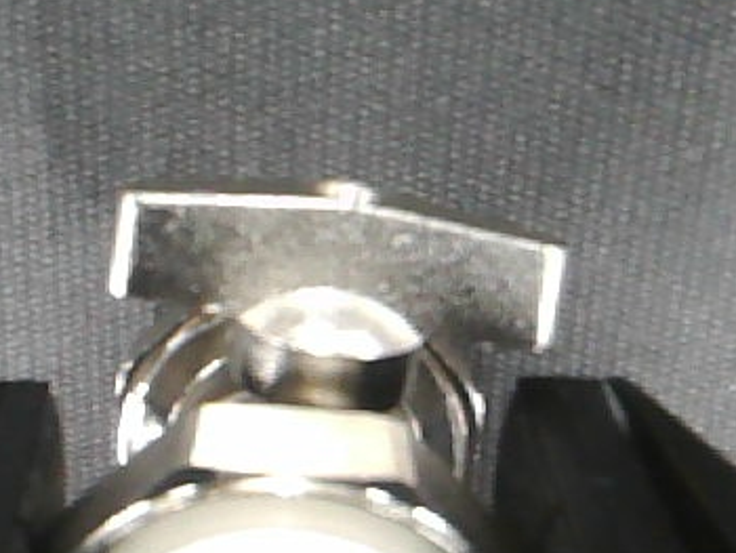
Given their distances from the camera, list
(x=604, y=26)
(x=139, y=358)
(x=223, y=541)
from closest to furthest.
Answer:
(x=223, y=541) → (x=139, y=358) → (x=604, y=26)

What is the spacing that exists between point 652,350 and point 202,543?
0.097 meters

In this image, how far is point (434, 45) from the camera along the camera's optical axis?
0.146 m

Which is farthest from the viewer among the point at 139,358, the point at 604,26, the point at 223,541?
the point at 604,26

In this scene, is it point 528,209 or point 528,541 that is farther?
point 528,209

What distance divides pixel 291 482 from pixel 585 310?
3.21 inches

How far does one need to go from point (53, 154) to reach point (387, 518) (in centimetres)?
8.6

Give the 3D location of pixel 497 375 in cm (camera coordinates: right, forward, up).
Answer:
(1.9, 16.2, -1.5)

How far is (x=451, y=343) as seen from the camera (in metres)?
0.111

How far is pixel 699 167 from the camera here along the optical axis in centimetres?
15.3

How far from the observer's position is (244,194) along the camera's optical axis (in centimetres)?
9.9

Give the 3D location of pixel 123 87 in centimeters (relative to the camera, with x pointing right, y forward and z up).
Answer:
(-3.6, 14.8, 2.8)

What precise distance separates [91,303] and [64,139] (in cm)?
2.7

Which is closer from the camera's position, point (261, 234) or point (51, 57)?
point (261, 234)

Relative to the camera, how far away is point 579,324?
0.533 feet

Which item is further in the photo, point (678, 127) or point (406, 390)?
point (678, 127)

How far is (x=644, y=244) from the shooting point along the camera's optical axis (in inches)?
6.21

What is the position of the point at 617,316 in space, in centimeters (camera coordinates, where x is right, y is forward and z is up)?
(3.7, 16.2, -0.6)

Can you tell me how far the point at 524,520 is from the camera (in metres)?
0.102

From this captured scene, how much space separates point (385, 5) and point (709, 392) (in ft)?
0.255

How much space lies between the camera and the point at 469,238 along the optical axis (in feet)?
0.341

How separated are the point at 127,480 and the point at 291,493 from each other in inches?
0.62

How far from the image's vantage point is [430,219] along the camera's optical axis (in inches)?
4.02
